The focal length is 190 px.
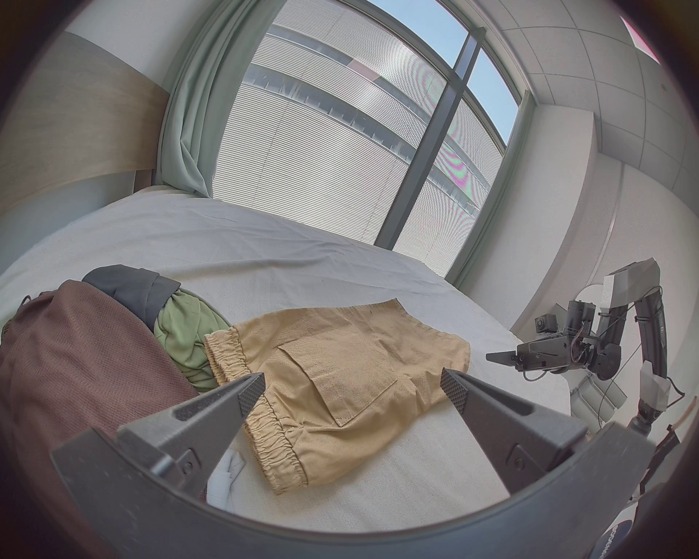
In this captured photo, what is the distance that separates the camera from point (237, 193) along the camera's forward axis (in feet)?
3.035

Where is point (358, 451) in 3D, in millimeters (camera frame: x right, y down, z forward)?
(9, 168, 145)

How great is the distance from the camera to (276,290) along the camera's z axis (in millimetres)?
373

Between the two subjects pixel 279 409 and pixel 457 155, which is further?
pixel 457 155

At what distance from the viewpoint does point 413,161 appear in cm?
130.2

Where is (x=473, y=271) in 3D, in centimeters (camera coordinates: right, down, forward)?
(136.5, -10.1, 185.4)

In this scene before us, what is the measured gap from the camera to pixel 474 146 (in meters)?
1.341

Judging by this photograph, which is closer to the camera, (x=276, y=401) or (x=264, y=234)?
(x=276, y=401)

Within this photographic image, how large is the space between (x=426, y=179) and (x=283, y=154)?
1.097 metres

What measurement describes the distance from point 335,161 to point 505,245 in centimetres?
182.3

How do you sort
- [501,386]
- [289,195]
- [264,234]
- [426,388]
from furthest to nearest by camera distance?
[289,195]
[264,234]
[501,386]
[426,388]

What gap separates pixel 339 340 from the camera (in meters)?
0.273

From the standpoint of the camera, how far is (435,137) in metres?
1.153

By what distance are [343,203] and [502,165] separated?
6.021 feet

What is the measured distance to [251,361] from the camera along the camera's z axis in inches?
6.70

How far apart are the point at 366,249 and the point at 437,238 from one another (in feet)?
3.225

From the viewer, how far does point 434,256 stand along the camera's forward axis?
5.936 ft

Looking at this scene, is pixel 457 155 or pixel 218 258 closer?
pixel 218 258

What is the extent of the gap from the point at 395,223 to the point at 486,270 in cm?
119.2

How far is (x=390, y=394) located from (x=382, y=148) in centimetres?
144.9

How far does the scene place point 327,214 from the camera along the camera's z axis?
1.256 meters

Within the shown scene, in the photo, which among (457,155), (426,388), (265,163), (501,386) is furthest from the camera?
(457,155)

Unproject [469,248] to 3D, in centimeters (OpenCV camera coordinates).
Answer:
(128.6, -34.7, 179.9)
